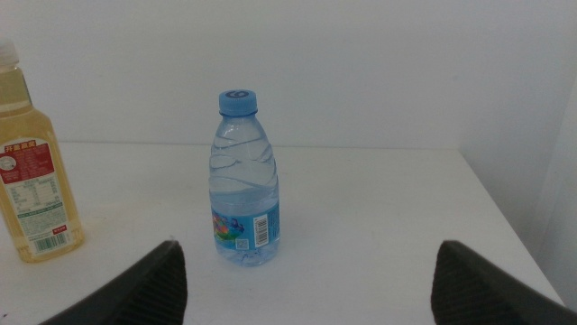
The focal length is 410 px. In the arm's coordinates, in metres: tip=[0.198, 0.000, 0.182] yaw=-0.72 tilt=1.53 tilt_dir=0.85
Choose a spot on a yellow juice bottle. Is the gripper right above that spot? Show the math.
Yellow juice bottle: pixel (31, 181)
Where the gripper would land: below the image
Offset right in the image: about -0.240 m
Offset up in the image: about 0.234 m
Image right, in the arm's axes = (cos(yaw), sin(yaw)) = (cos(-0.72), sin(-0.72)) = (0.752, -0.659)
Image up, in the arm's axes = (-sin(yaw), cos(yaw)) = (0.659, 0.752)
Move = offset right * image right + offset up * image up = -0.240 * (0.752, -0.659) + 0.234 * (0.659, 0.752) = (-0.026, 0.334) m
Target = tip + move = (0.198, 0.000) + (-0.026, 0.334) = (0.172, 0.334) m
Distance to move = sqrt((-0.026)^2 + 0.334^2) = 0.335 m
Lined up (within 0.02 m)? 0.335 >= 0.02, so no
